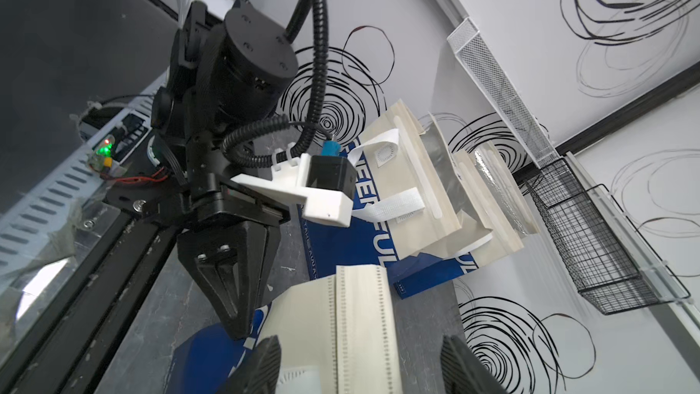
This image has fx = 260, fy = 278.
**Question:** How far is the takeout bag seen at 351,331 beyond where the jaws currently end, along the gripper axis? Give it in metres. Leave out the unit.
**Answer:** 0.033

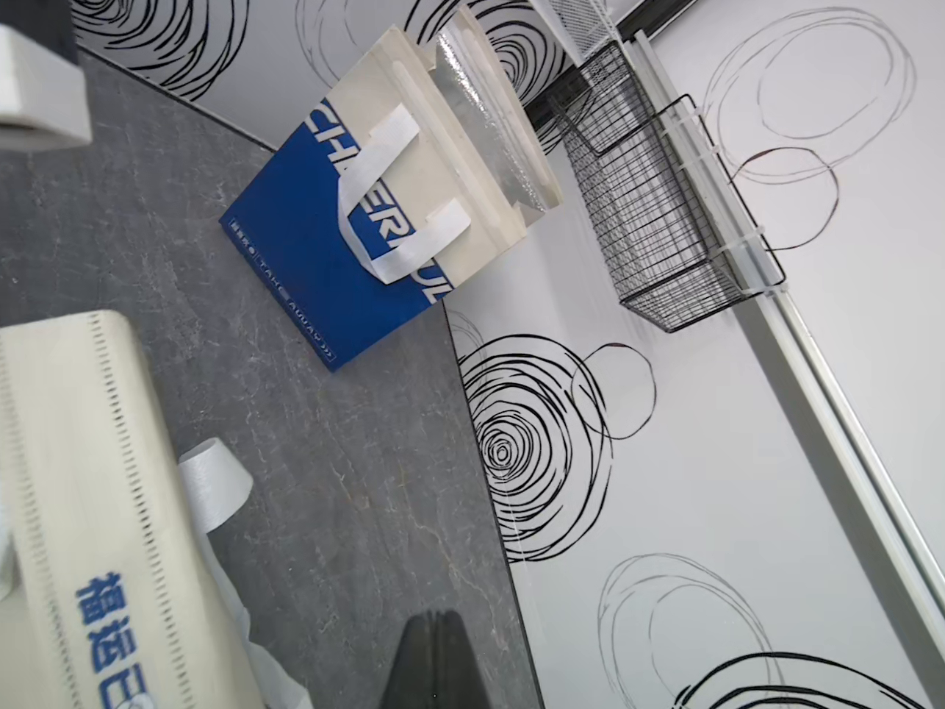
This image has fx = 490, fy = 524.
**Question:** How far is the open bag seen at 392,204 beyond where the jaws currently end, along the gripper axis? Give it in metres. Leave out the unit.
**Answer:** 0.402

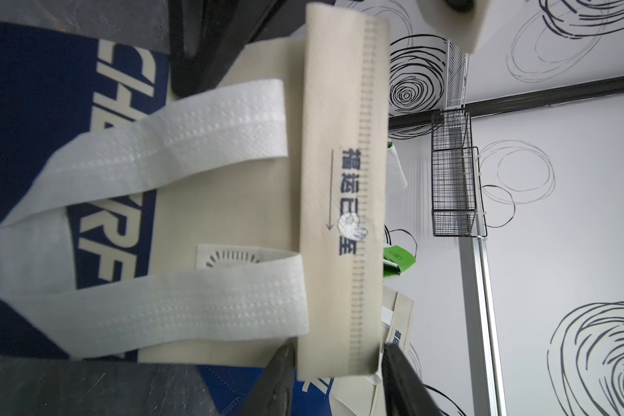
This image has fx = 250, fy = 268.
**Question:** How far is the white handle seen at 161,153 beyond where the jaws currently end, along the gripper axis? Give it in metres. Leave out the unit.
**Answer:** 0.024

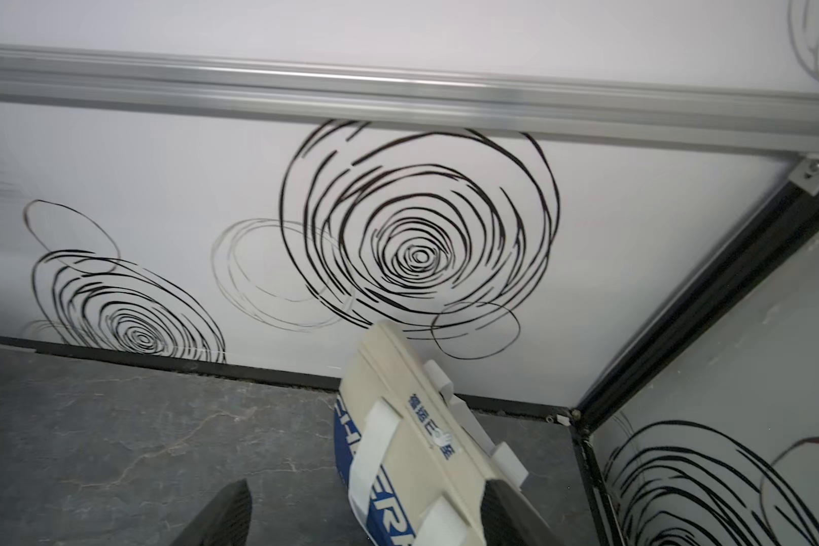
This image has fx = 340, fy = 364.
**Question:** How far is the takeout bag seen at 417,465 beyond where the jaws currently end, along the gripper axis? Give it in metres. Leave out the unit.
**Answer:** 0.126

